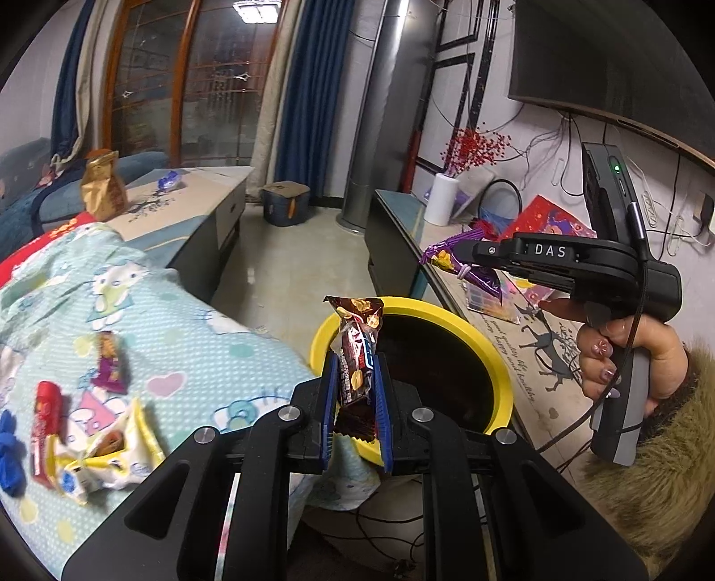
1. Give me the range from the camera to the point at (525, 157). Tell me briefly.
The point at (525, 157) is at a depth of 0.772 m.
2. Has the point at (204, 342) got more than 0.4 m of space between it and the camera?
no
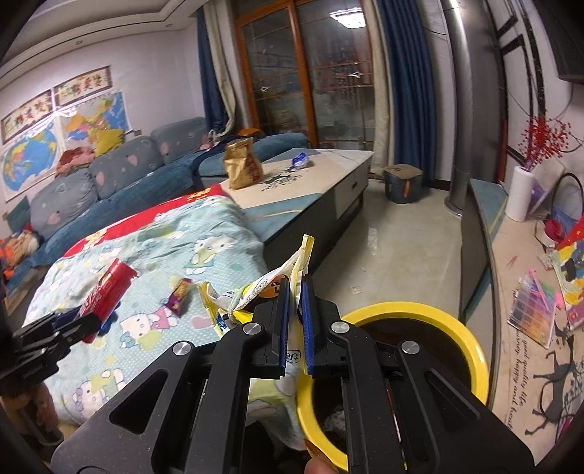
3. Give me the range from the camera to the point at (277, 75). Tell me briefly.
The point at (277, 75) is at a depth of 2.188 m.
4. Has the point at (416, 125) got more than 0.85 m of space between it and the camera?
yes
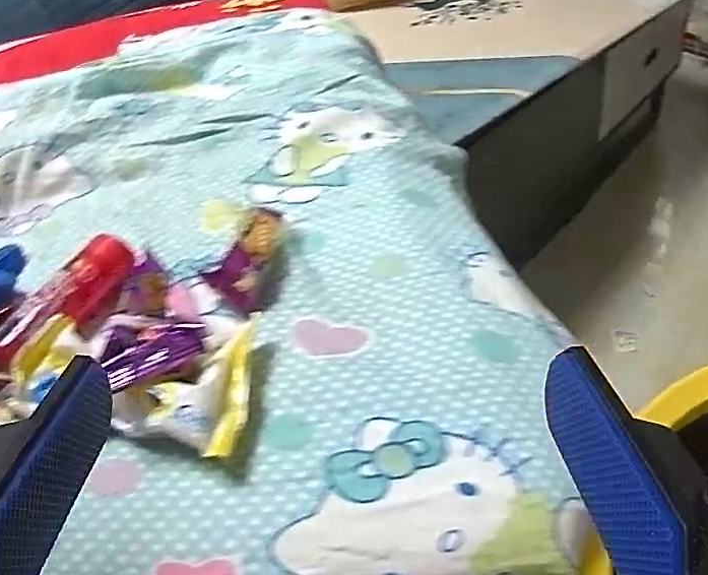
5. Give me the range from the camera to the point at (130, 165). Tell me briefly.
The point at (130, 165) is at a depth of 0.423 m.
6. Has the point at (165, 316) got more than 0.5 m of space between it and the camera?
no
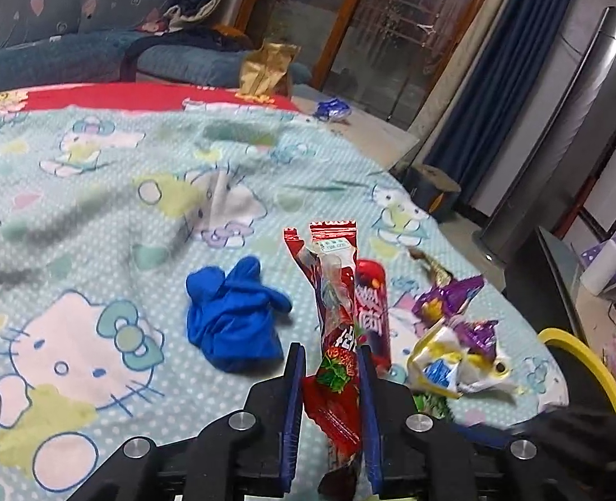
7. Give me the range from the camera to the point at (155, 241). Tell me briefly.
The point at (155, 241) is at a depth of 0.224 m.
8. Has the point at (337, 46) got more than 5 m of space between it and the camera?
no
